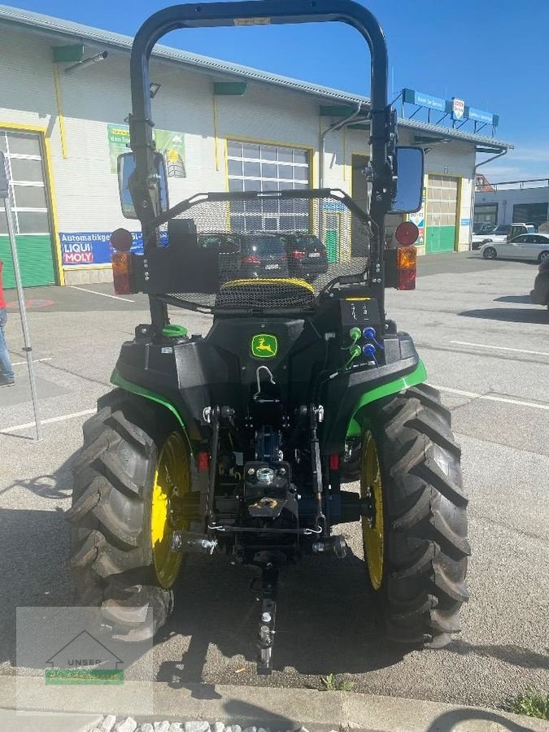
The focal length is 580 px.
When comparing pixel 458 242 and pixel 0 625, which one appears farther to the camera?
pixel 458 242

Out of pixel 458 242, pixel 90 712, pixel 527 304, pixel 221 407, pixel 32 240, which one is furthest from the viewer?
pixel 458 242

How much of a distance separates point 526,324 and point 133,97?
10.5 m

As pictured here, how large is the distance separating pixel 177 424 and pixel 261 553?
2.85 ft

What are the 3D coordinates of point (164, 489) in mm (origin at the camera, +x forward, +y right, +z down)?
(3113, -588, 660)

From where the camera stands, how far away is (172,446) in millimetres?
3357

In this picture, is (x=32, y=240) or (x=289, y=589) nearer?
(x=289, y=589)

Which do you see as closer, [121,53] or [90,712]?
[90,712]

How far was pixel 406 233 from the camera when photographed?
119 inches

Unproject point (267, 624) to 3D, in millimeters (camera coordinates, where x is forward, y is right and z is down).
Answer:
(2342, -29, 1040)

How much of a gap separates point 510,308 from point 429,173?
2180cm

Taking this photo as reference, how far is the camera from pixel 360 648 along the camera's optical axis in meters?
2.82

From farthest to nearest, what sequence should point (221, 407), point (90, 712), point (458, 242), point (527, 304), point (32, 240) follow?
point (458, 242) > point (32, 240) > point (527, 304) > point (221, 407) > point (90, 712)

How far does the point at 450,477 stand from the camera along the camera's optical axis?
8.56 ft

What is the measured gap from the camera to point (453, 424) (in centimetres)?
603

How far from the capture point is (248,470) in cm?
269

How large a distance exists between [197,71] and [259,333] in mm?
19531

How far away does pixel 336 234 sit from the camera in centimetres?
308

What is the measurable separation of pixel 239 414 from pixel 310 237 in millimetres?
1021

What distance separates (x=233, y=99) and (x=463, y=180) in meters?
19.7

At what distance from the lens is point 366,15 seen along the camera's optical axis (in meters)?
2.93

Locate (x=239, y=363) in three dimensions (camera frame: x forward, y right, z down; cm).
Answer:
(302, -18, -1)

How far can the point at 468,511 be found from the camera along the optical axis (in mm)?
4195
